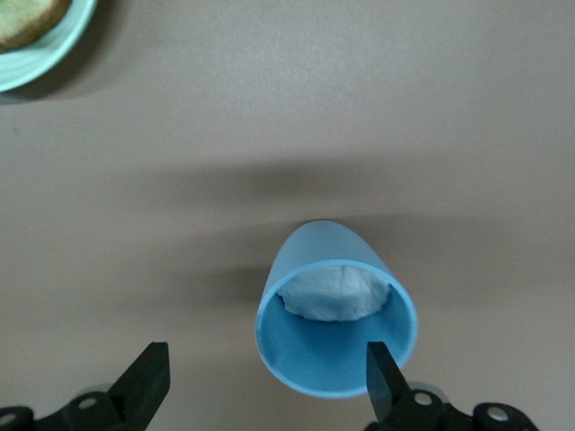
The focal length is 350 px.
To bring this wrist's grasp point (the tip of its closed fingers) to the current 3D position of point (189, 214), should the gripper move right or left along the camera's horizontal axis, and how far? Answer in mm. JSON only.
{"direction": "left", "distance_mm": 67}

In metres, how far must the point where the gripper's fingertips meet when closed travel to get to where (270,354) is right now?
0.033

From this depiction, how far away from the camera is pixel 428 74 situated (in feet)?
0.766

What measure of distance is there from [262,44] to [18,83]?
0.149 m

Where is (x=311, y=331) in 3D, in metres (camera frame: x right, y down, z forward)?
(0.015, 0.078, 0.241)

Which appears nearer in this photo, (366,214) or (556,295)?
(366,214)

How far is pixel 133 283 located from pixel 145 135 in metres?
0.120

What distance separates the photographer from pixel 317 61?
232 mm

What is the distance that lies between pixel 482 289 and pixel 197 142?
0.253 meters

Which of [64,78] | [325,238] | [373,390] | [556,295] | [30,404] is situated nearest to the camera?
[373,390]

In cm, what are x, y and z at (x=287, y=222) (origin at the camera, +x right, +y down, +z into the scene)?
(-0.2, 0.2, 26.6)

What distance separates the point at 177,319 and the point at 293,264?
157 mm

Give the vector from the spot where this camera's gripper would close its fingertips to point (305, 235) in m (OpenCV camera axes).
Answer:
(0.020, -0.051, 0.068)

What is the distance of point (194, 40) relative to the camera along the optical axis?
0.748 ft

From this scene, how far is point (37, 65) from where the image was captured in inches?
7.95

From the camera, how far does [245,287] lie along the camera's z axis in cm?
28.4

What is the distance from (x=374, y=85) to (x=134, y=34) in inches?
6.41

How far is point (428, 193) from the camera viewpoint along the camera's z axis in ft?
0.849

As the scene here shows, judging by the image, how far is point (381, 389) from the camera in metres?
0.124

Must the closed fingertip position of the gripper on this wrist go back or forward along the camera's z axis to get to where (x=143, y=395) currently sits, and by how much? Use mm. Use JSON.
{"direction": "back", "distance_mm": 39}

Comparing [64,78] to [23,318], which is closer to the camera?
[64,78]

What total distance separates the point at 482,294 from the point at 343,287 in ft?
0.425

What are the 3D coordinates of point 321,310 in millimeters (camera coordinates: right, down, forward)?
(22, 65, 249)

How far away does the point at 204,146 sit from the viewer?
9.81 inches

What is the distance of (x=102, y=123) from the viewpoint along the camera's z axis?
0.244 metres

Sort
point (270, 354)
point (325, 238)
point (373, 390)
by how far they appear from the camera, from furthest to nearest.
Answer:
point (325, 238) > point (270, 354) > point (373, 390)

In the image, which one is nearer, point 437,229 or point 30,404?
point 437,229
